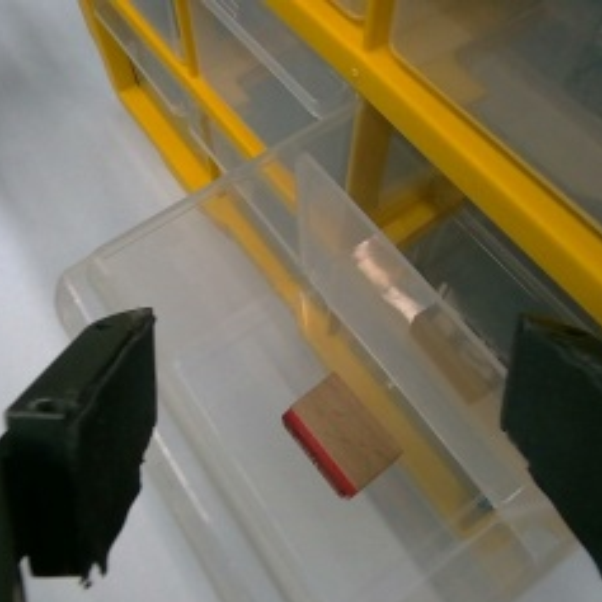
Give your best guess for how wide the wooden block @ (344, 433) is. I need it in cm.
I'd say 2.4 centimetres.
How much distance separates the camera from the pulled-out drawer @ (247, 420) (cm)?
Around 32.4 centimetres.
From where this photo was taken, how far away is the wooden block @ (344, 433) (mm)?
Estimated at 181 millimetres.
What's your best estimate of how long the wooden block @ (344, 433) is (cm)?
Somewhere around 3.4 centimetres.
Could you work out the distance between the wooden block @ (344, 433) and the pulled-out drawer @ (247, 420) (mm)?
Somewhere around 150 millimetres.
